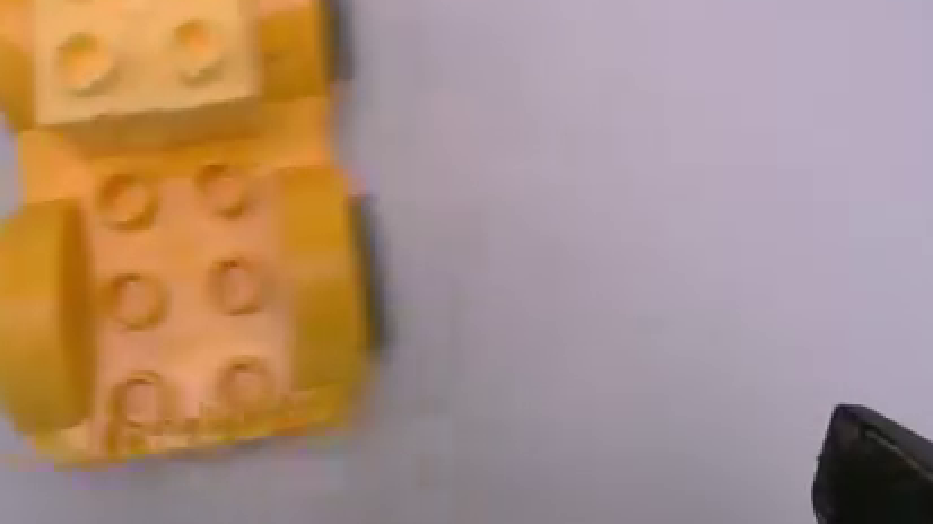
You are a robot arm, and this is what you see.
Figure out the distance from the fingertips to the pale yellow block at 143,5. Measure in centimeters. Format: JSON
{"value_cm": 7.7}
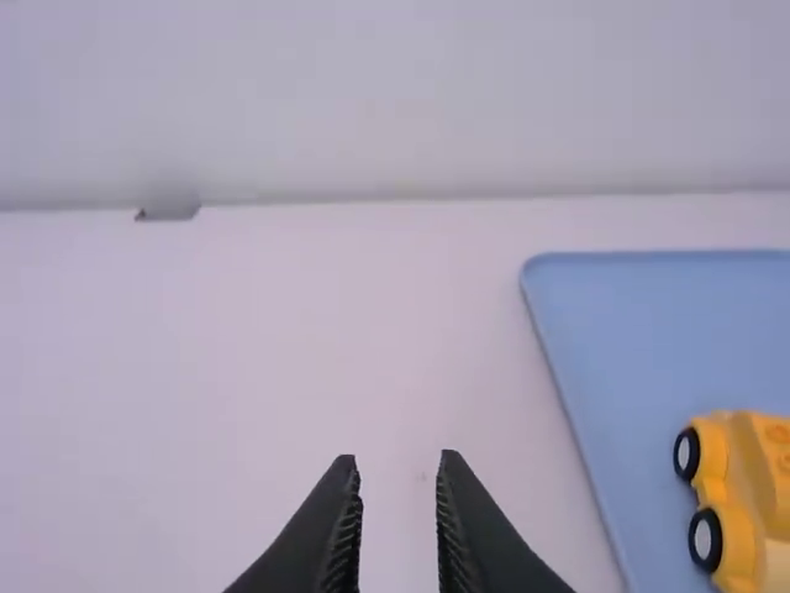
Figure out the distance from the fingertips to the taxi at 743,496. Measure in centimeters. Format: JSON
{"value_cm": 20.7}
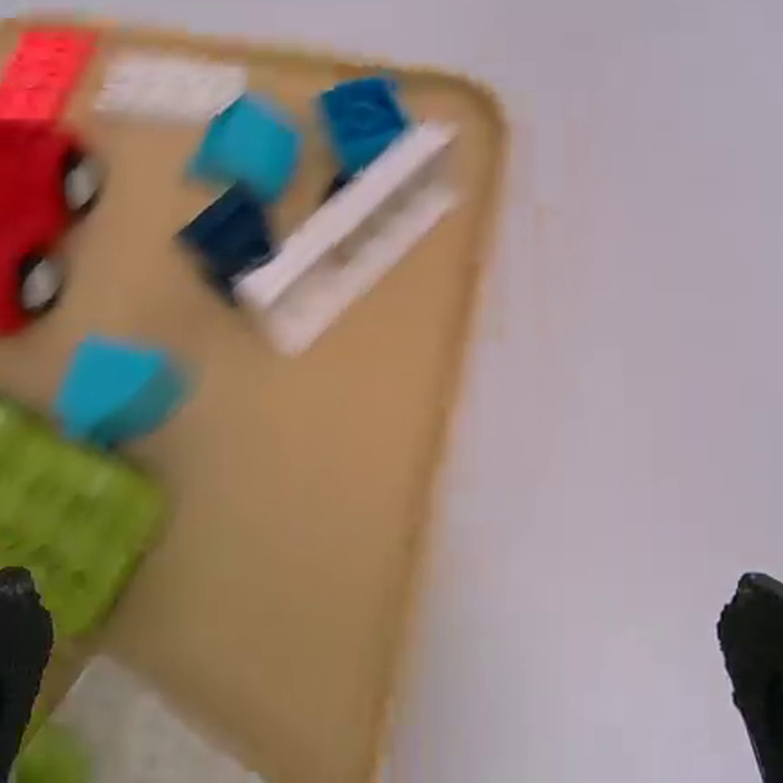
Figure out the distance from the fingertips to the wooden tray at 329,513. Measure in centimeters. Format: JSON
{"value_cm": 16.0}
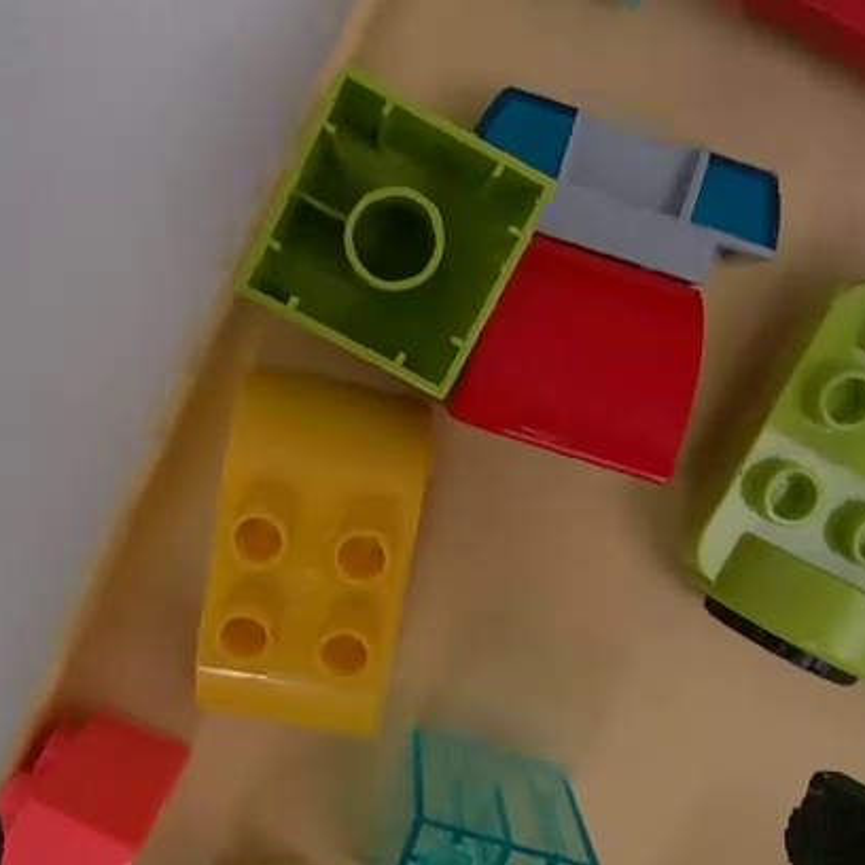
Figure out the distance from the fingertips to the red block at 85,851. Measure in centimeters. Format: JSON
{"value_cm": 6.7}
